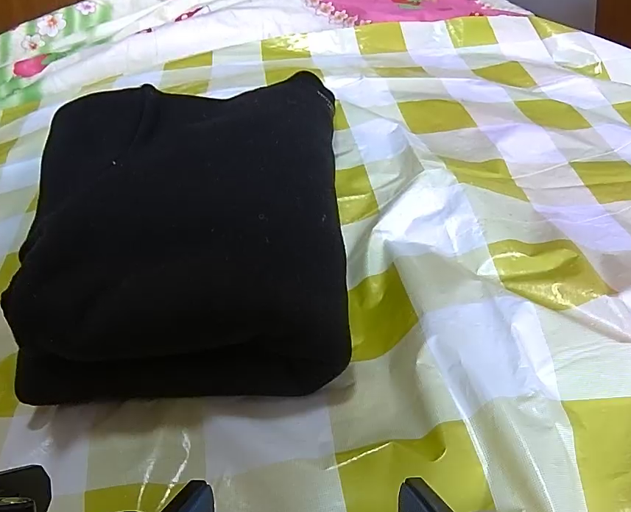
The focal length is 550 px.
Question: distance point x=151, y=491 and point x=462, y=171
Measure in cm. Round it. Leave out the unit.
Answer: 28

Question: How far into the scene is point x=151, y=491, counting from the camera in cm? Round it. Leave out the unit.
Answer: 20

Question: How much distance lies between point x=133, y=77 and point x=105, y=488, point to point in cm? Round it. Leave out the unit.
Answer: 49

Question: Depth estimate for point x=446, y=98, please. Measure in cm. Round it. Leave out the unit.
Answer: 47

